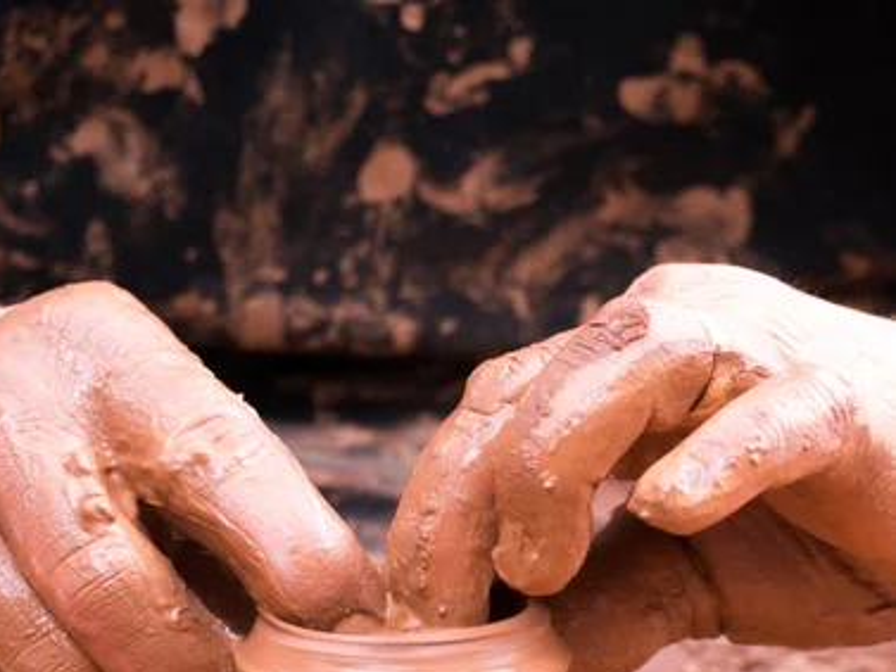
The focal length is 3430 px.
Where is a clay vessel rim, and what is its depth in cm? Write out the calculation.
Pixel: (409, 635)
Edge pixels: (255, 628), (550, 625)
Span in the image = √((550 − 255)² + (628 − 625)²) = 295 px
True span ≈ 7.1 cm
Distance = focal length × true span ÷ span in the image = 3430 × 7.1 ÷ 295 = 82.6 cm
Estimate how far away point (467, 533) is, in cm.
82.8
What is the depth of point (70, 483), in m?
0.85
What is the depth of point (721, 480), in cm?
77.1
